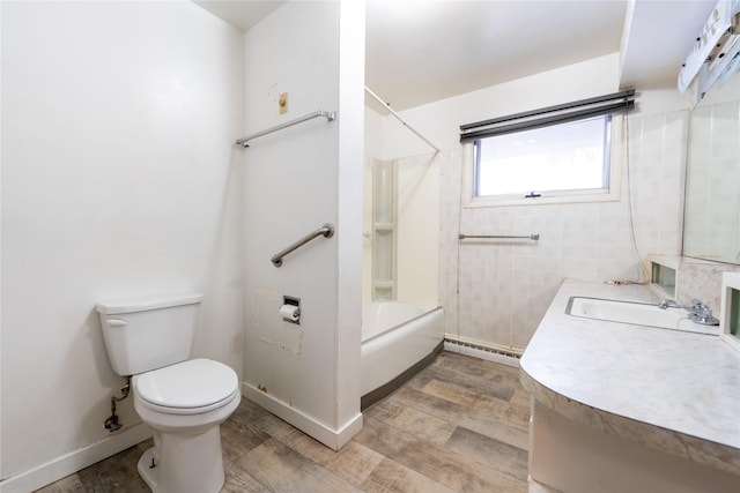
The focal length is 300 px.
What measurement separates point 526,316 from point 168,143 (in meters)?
2.67

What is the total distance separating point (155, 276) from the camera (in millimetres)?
1519

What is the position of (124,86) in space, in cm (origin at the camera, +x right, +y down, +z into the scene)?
(-116, -76, 140)

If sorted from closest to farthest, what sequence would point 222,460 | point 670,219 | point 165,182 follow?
point 222,460
point 165,182
point 670,219

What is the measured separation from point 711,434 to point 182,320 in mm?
1791

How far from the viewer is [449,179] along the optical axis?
2.67 metres

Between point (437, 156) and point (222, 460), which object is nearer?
point (222, 460)

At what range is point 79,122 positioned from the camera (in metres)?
1.29

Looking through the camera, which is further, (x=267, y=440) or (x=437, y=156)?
(x=437, y=156)

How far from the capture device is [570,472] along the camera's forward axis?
2.14ft

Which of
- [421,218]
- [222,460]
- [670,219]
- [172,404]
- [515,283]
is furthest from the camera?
[421,218]

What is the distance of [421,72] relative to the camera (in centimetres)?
231

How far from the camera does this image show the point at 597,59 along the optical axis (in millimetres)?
2062

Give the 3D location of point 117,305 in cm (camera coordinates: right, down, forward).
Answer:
(-111, 26, 130)

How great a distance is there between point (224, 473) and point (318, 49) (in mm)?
1998

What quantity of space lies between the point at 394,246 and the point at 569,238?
1467 millimetres

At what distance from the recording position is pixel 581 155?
2.20 m

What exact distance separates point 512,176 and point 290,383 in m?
2.26

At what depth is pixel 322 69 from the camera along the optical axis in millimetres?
1452

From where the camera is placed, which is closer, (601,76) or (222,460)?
(222,460)

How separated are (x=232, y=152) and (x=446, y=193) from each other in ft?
5.81

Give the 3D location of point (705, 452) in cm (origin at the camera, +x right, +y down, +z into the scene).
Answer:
(51, 31, 45)

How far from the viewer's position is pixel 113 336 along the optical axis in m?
1.29
